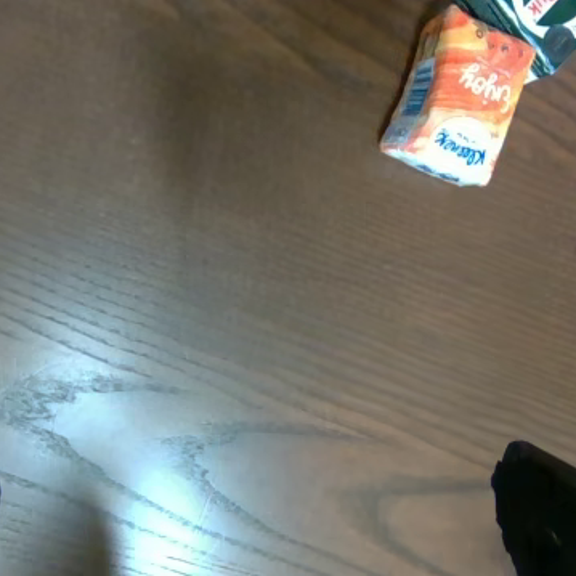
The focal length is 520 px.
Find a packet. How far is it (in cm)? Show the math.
Location: (467, 77)
Endpoints: (410, 78), (510, 116)
Size in the image = sqrt((510 - 410)^2 + (116 - 78)^2) = 107 px
Physical size ≈ 5.2 cm
Distance = focal length * physical size / size in the image = 520 * 5.2 / 107 = 25.3 cm
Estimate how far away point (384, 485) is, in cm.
31.0
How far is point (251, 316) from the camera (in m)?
0.283
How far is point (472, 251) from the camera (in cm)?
29.8
